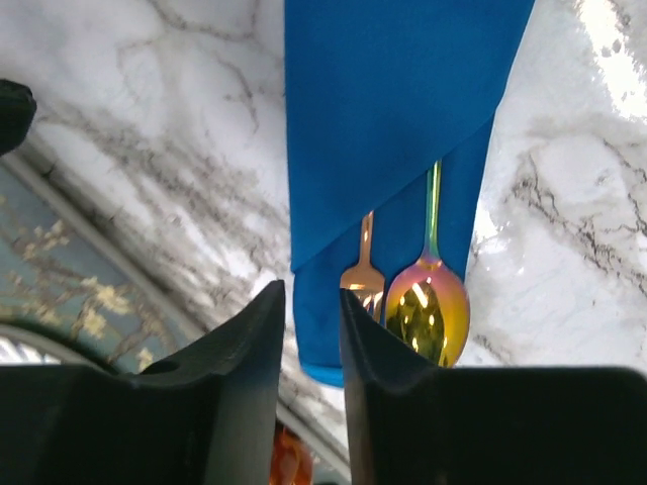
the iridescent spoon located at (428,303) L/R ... right
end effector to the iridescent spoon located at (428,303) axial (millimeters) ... 22
